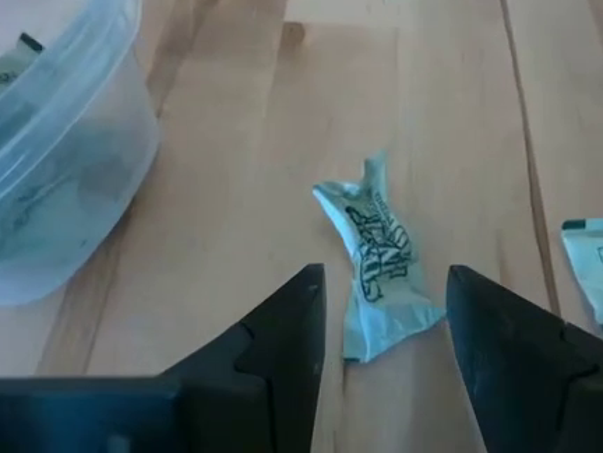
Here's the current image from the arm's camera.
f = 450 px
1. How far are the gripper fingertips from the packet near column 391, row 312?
0.007m.
